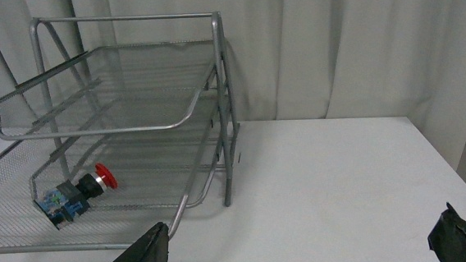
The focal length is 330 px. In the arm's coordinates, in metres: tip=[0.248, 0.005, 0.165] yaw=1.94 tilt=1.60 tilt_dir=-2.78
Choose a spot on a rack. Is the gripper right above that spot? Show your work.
Rack: pixel (168, 119)
Going straight down, the gripper lands: below the image
Gap right in the image: about -0.126 m
Gap up in the image: about 0.292 m
Image right, in the arm's axes = (cos(yaw), sin(yaw)) = (cos(1.94), sin(1.94)) = (-0.361, 0.933)
Image up, in the arm's axes = (-sin(yaw), cos(yaw)) = (-0.933, -0.361)
Move = gap right * image right + gap up * image up = -0.126 * (-0.361, 0.933) + 0.292 * (-0.933, -0.361) = (-0.227, -0.223) m
Target = tip + move = (0.248, 0.005) + (-0.227, -0.223) = (0.021, -0.218) m
Length of the move = sqrt((-0.227)^2 + (-0.223)^2) = 0.318 m
Lined up (within 0.02 m)? 0.318 >= 0.02, so no
